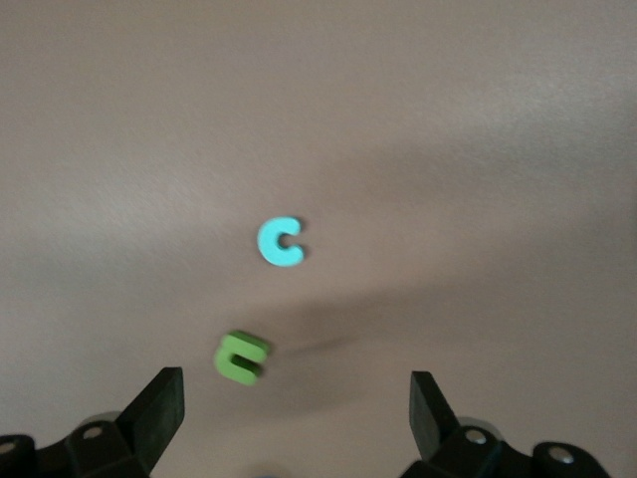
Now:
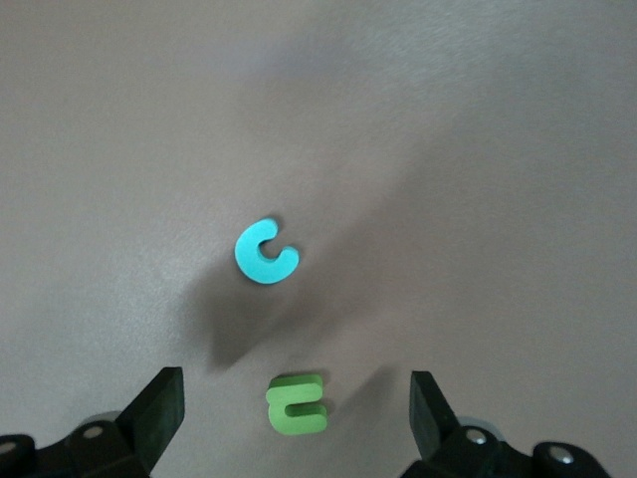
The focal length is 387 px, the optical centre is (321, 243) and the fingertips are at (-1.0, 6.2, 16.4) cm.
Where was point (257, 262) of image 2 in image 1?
[272, 245]
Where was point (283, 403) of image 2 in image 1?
[232, 351]
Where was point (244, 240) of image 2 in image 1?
[269, 226]
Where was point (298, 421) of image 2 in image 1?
[235, 369]
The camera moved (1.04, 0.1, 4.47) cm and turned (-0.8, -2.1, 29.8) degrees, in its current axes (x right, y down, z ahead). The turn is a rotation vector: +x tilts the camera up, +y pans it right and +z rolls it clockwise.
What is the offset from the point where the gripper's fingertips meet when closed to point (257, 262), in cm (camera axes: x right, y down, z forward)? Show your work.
Match in image 1: (272, 245)
Lens distortion: small
Corrected for the turn = (272, 245) rotated by (0.8, 2.1, -29.8) degrees = (292, 260)
Shift in x = 292 − 257 = 35 px
Pixels from centre = 292 − 321 = -29 px
Depth = (focal length × move right − pixels from centre × move ahead) ÷ shift = (387 × 1.04 − (-29) × 4.47) ÷ 35 = (402.48 − (-129.63)) ÷ 35 = 532.11 ÷ 35 = 15.2 cm
Right of the camera = (x − centre x) × depth ÷ focal length = (257 − 321) × 15.2 ÷ 387 = -2.5 cm
Down from the camera = (y − centre y) × depth ÷ focal length = (262 − 243) × 15.2 ÷ 387 = 0.7 cm
From the fingertips = (right, down, depth) − fingertips = (-2.5, 0.7, 15.2) − (-1.0, 6.2, 16.4) = (-1.5, -5.5, -1.2) cm
Between the fingers? no
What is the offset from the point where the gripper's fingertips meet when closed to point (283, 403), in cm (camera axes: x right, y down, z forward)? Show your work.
Match in image 1: (232, 351)
Lens distortion: small
Corrected for the turn = (232, 351) rotated by (0.8, 2.1, -29.8) degrees = (310, 371)
Shift in y = 371 − 403 = -32 px
Pixels from centre = 371 − 243 = 128 px
Depth = (focal length × move down − pixels from centre × move ahead) ÷ shift = (387 × 0.1 − 128 × 4.47) ÷ (-32) = (38.7 − 572.16) ÷ (-32) = -533.46 ÷ (-32) = 16.7 cm
Right of the camera = (x − centre x) × depth ÷ focal length = (283 − 321) × 16.7 ÷ 387 = -1.6 cm
Down from the camera = (y − centre y) × depth ÷ focal length = (403 − 243) × 16.7 ÷ 387 = 6.9 cm
From the fingertips = (right, down, depth) − fingertips = (-1.6, 6.9, 16.7) − (-1.0, 6.2, 16.4) = (-0.6, 0.7, 0.3) cm
Between the fingers? yes
